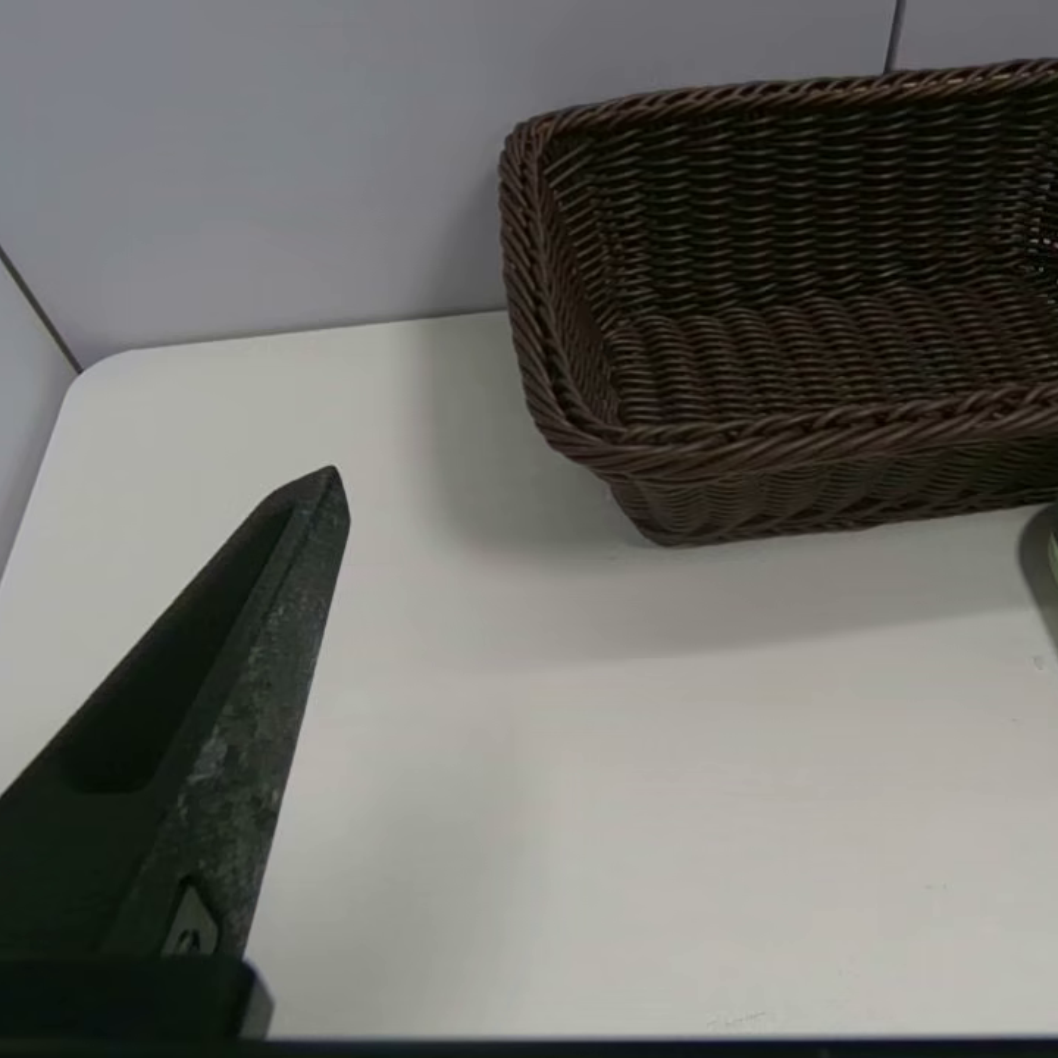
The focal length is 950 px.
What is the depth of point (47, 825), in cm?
6.9
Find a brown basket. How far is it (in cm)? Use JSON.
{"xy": [895, 291], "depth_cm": 46.2}
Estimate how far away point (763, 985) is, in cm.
28.8
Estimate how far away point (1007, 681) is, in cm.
34.5
